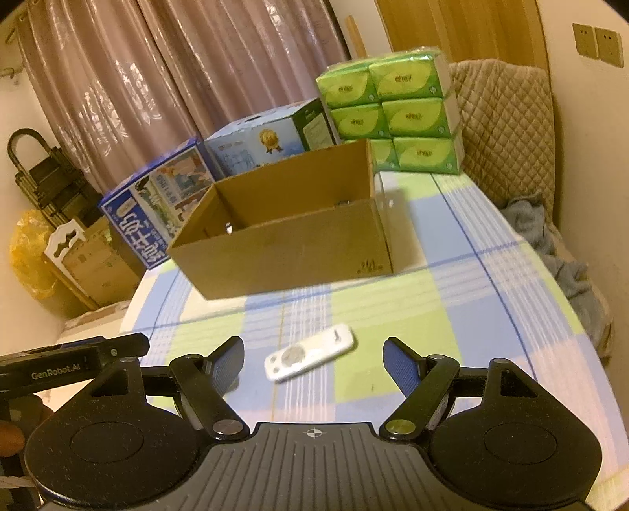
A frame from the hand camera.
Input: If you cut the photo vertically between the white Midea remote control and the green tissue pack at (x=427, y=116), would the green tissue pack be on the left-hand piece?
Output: no
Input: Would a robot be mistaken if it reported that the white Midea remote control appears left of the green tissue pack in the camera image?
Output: no
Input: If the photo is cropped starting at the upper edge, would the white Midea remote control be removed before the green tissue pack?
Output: no
